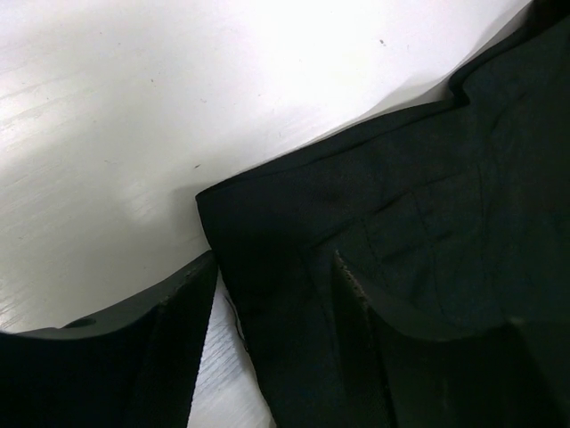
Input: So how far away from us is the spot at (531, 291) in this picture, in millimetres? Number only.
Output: 271
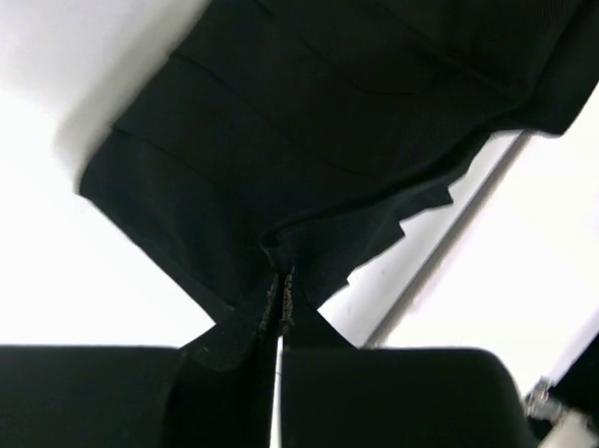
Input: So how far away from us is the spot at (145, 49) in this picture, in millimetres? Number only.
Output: 211
